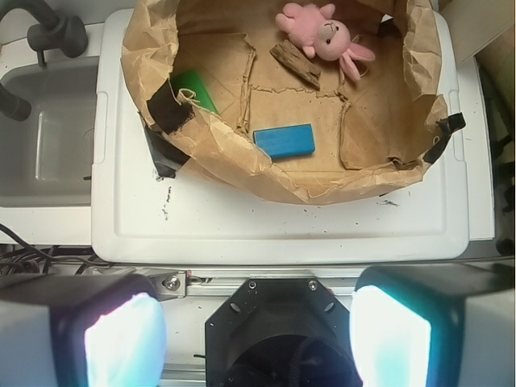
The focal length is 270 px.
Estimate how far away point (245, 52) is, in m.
0.292
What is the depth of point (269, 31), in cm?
29.5
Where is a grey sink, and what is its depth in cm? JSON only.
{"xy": [45, 144], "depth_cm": 30.2}
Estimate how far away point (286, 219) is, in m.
0.283
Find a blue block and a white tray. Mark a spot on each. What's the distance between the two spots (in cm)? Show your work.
Blue block: at (283, 141), depth: about 27.7 cm
White tray: at (266, 222), depth: about 28.4 cm
Gap across the image: about 8.6 cm
Depth gap = 28.4 - 27.7 = 0.7 cm
Straight-line distance = sqrt(gap across the image^2 + depth gap^2) = sqrt(8.6^2 + 0.7^2) = 8.6 cm
